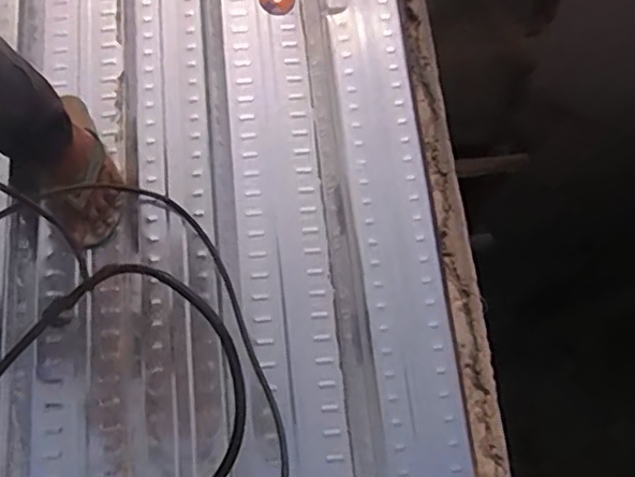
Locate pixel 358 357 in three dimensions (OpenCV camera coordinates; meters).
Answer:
(0.058, 0.173, 0.982)

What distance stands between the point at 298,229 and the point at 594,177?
58.22 inches

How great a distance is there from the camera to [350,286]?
101.0 centimetres

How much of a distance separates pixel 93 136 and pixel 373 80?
475 mm

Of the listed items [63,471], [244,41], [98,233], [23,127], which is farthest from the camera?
[244,41]

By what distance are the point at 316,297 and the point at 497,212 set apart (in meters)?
1.52

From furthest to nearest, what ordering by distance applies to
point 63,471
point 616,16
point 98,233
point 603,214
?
1. point 603,214
2. point 616,16
3. point 98,233
4. point 63,471

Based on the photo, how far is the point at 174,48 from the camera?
3.523 feet

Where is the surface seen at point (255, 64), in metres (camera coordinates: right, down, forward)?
(-0.108, -0.301, 1.122)

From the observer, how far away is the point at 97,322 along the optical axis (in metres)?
0.98

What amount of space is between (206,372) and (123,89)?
19.81 inches

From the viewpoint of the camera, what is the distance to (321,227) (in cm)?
104.9

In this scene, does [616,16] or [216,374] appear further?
[616,16]

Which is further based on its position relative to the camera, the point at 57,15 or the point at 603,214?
the point at 603,214

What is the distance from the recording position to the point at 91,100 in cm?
110.2

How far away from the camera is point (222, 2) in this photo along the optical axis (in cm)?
115.2

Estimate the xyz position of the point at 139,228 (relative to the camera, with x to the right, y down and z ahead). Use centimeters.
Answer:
(-27.3, -1.6, 98.4)

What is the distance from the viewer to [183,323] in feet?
3.11

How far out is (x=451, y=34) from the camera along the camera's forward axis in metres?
1.94

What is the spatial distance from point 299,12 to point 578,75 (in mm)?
1166

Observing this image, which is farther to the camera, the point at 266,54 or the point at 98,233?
the point at 266,54

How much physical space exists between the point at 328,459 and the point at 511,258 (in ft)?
5.53

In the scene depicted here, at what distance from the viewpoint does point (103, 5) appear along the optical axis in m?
1.14
